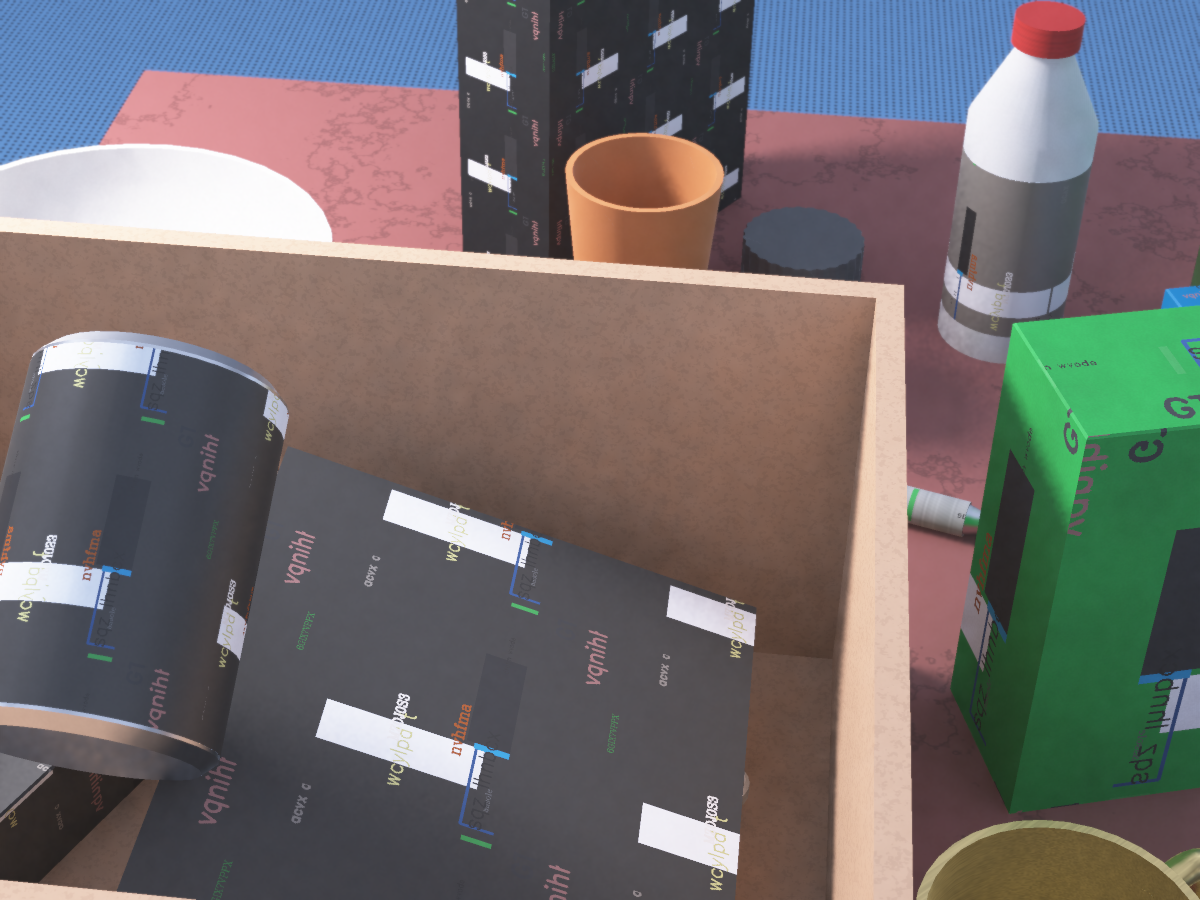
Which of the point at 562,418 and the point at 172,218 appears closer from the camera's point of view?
the point at 562,418

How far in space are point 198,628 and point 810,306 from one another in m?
0.254

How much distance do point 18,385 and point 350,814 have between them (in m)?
0.252

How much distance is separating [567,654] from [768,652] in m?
0.144

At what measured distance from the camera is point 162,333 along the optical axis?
0.728 metres

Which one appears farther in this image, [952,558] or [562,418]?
[952,558]

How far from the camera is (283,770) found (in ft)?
1.937

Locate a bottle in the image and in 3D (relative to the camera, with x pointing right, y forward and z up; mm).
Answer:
(1020, 187), at (186, 897, 116)

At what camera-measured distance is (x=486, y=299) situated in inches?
27.69

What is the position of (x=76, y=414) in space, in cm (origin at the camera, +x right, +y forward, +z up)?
(-14.0, 54.2, 0.9)

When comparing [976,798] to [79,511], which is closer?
[79,511]

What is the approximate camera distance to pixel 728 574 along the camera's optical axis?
0.767 metres

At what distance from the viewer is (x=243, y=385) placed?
55.8 cm

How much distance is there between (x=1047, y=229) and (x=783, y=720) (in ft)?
0.928

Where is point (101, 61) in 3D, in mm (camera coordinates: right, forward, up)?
(-614, 2497, 478)

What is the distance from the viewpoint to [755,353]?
70.5 centimetres

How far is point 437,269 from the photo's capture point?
698 millimetres

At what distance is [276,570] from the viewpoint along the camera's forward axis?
65.0 cm
